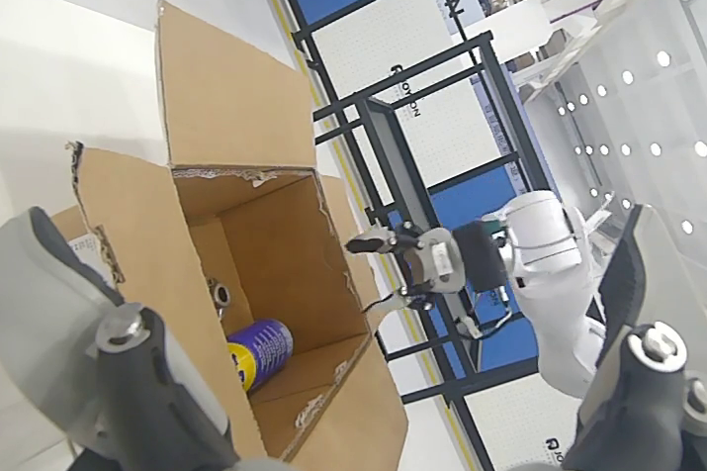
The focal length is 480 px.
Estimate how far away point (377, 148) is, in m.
1.188
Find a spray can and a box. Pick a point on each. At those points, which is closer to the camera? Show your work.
Spray can: at (257, 347), depth ≈ 52.3 cm
Box: at (262, 249), depth ≈ 64.2 cm
Depths: 52.3 < 64.2
Answer: spray can
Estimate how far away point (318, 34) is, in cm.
340.0
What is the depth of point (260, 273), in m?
0.642
